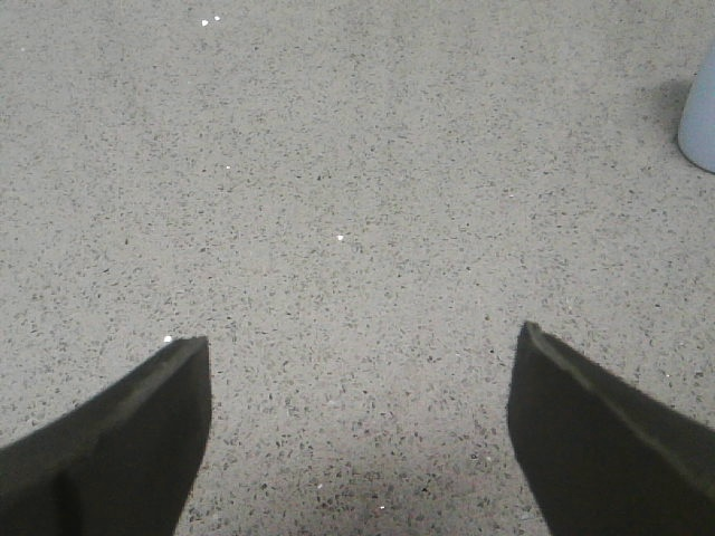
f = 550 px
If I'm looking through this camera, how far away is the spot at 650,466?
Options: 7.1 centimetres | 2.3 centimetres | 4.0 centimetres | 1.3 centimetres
7.1 centimetres

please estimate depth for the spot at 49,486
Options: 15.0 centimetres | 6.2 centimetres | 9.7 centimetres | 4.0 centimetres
6.2 centimetres

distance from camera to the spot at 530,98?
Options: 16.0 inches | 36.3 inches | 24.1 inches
16.0 inches

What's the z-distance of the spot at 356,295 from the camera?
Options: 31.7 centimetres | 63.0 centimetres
31.7 centimetres

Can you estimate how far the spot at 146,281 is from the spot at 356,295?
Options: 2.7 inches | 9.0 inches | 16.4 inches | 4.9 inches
4.9 inches

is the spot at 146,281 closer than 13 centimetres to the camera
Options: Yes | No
No

